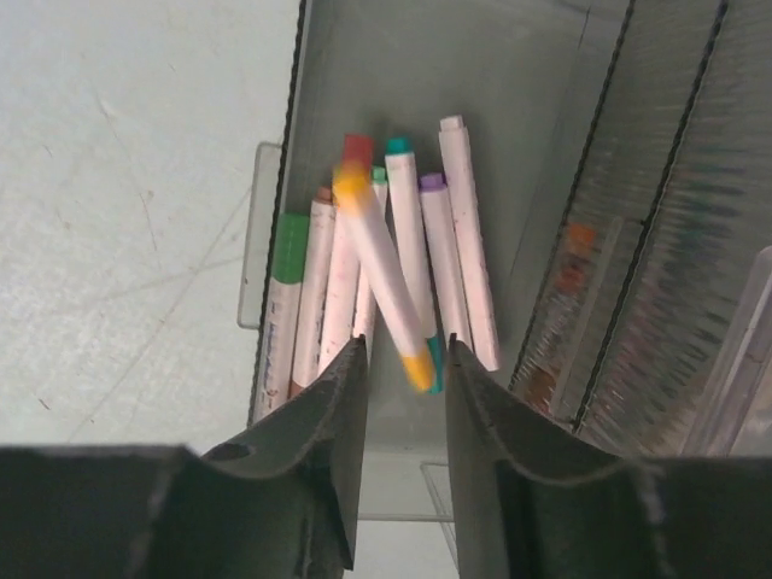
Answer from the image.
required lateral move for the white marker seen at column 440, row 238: Right.
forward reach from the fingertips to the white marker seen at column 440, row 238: 0.086 m.
